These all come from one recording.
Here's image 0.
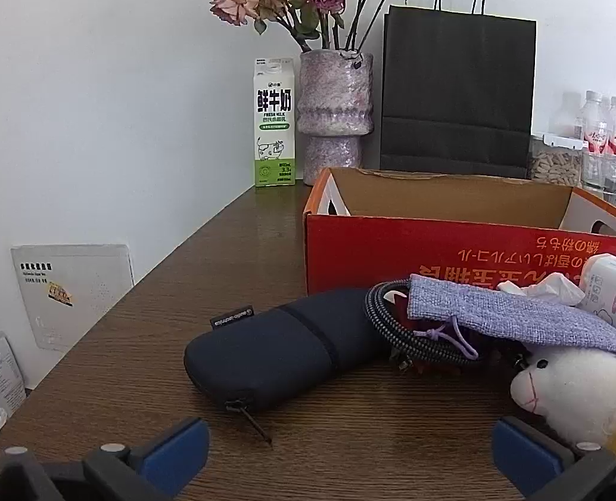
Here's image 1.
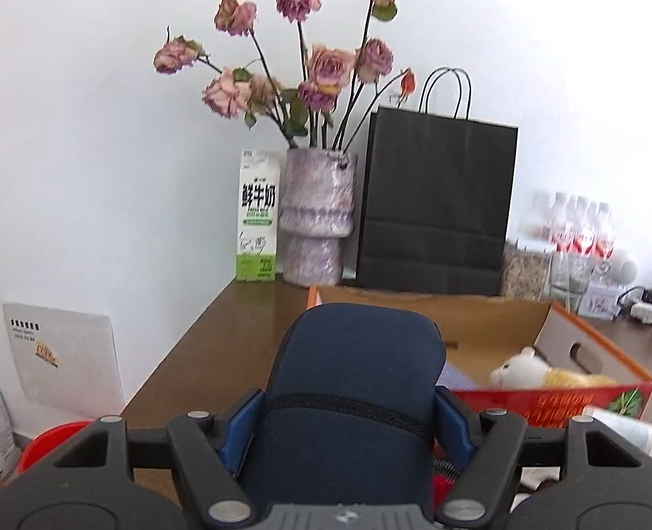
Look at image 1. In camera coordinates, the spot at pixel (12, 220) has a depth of 81.8 cm.
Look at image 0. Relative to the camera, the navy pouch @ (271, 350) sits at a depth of 24.1 cm.
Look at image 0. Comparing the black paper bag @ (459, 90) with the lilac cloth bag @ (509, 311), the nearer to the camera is the lilac cloth bag.
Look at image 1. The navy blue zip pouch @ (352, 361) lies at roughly 13.7 cm from the camera.
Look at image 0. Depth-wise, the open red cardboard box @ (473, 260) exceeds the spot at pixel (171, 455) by 21.7 cm.
